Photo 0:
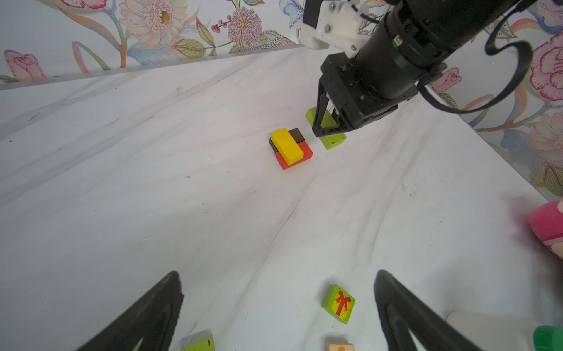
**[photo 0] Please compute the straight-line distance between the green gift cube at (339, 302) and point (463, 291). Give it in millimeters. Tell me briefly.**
They're about 196 mm apart.

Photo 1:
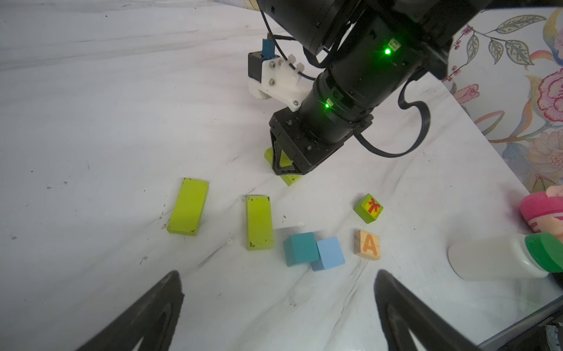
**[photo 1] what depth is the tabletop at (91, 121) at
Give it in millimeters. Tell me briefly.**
259 mm from the camera.

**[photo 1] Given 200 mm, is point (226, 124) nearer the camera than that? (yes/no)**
No.

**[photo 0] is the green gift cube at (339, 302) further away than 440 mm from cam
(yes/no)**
No.

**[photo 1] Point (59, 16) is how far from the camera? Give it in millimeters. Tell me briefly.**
Point (59, 16) sits about 326 mm away.

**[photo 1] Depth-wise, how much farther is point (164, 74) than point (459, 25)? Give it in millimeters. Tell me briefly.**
Just about 229 mm.

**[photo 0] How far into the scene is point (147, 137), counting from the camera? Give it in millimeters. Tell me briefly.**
350 mm or so.

